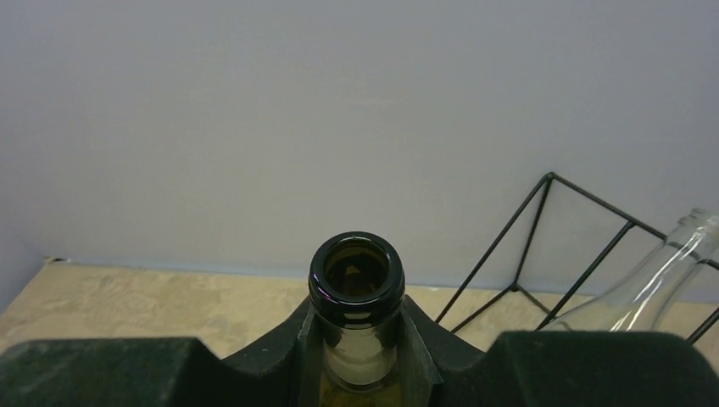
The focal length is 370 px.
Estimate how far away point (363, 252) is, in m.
0.11
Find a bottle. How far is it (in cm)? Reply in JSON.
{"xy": [355, 266], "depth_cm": 11.7}
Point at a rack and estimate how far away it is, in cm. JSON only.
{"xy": [550, 178], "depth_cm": 37.3}
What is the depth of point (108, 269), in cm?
63.3
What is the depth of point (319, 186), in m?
0.44
